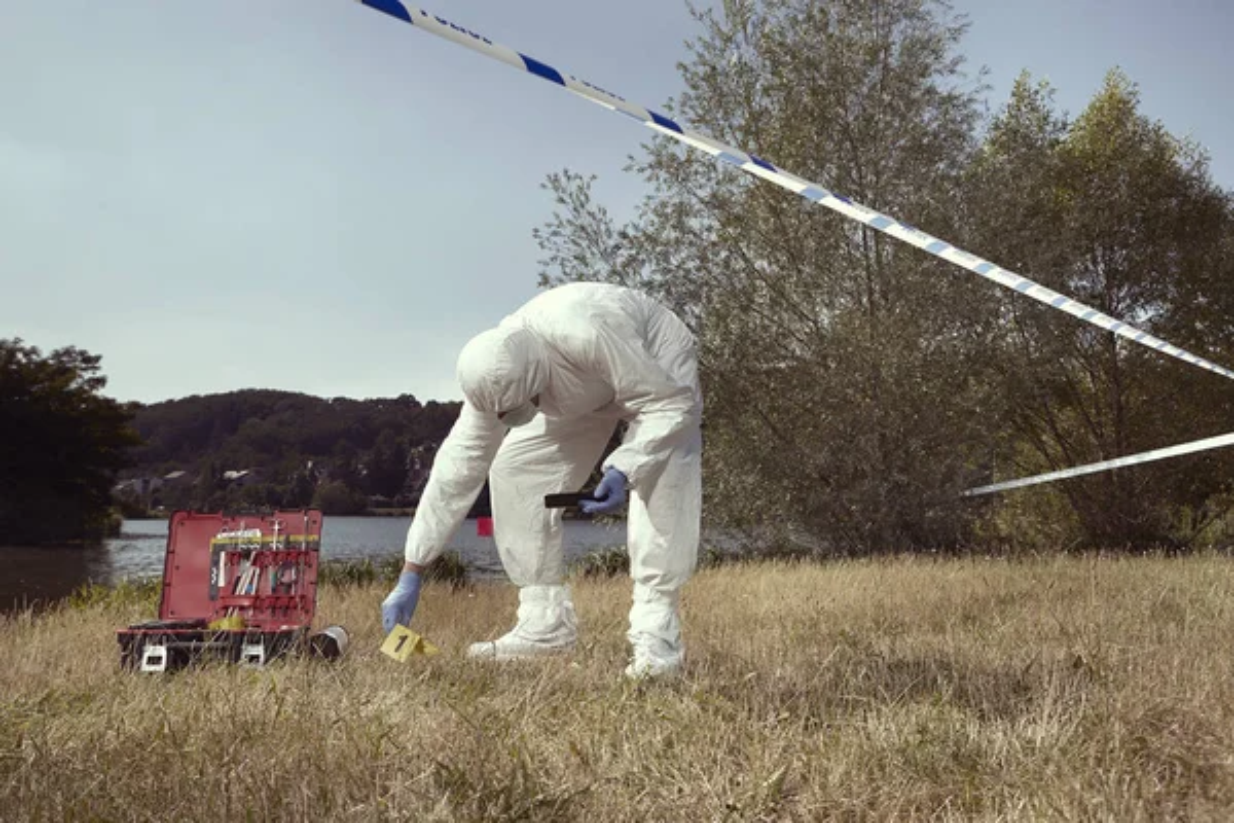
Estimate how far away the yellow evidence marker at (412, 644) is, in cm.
434.4
